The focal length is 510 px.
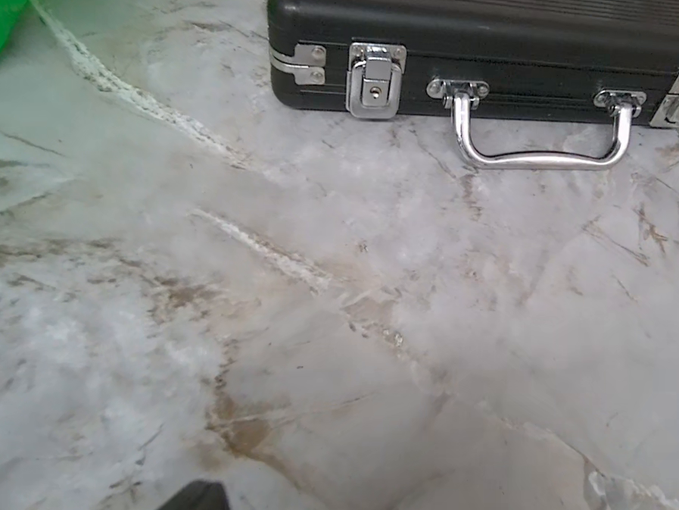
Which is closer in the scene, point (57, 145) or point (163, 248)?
point (163, 248)

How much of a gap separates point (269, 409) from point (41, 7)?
0.848 feet

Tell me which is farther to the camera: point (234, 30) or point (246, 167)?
point (234, 30)

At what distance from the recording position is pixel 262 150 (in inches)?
10.81

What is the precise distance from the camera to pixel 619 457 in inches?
7.50

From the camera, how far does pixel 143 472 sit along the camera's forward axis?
19.3 cm

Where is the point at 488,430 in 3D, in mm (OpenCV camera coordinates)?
(60, 64, 198)

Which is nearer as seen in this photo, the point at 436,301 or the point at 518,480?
the point at 518,480

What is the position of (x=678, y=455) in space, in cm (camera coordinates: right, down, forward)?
(14.1, 7.9, 19.0)

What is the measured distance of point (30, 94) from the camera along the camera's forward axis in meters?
0.288

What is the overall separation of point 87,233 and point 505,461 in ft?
0.626

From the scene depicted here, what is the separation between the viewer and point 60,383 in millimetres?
210

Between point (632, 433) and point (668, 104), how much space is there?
0.195 metres

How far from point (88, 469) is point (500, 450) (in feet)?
0.454

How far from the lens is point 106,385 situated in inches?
8.24

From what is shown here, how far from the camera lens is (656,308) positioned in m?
0.227

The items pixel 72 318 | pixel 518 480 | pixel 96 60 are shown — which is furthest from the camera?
pixel 96 60

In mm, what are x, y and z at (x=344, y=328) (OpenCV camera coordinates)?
(5, 28, 222)

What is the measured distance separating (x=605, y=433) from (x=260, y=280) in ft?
0.516

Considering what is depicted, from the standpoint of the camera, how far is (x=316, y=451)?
0.196 metres

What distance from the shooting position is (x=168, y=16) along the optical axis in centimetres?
33.1

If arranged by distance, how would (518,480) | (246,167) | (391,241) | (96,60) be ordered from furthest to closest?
(96,60)
(246,167)
(391,241)
(518,480)

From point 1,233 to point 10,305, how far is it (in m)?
0.034
